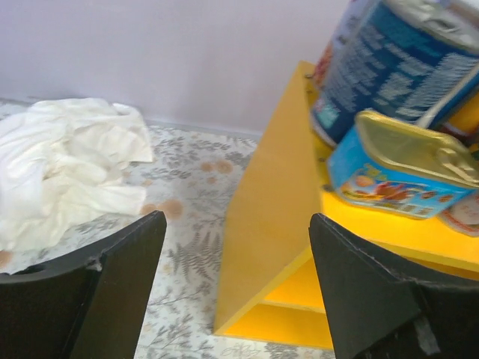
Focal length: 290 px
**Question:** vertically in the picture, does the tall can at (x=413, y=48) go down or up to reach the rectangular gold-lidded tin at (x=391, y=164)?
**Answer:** down

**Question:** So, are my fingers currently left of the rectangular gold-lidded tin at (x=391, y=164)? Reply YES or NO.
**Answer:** YES

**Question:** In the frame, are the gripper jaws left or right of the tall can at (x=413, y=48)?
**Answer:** left

